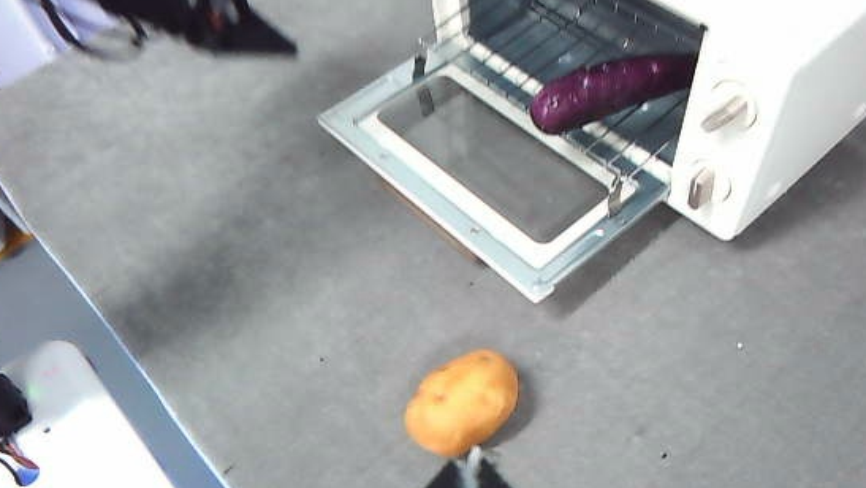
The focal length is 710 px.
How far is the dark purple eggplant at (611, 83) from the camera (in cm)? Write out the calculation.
Physical size ~ 3.7 cm
Edges: (604, 62), (621, 108)
Size in the image = sqrt((621 - 604)**2 + (108 - 62)**2) = 49 px
Depth = focal length * physical size / size in the image = 710 * 3.7 / 49 = 53.6 cm
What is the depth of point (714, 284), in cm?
60.0
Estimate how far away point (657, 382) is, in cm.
56.1
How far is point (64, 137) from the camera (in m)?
0.74
